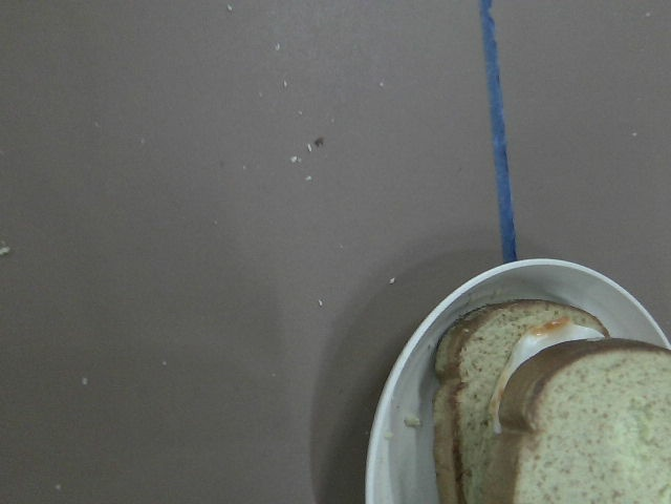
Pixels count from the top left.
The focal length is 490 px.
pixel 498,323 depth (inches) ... 9.1
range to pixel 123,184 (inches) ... 8.2
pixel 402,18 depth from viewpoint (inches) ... 10.6
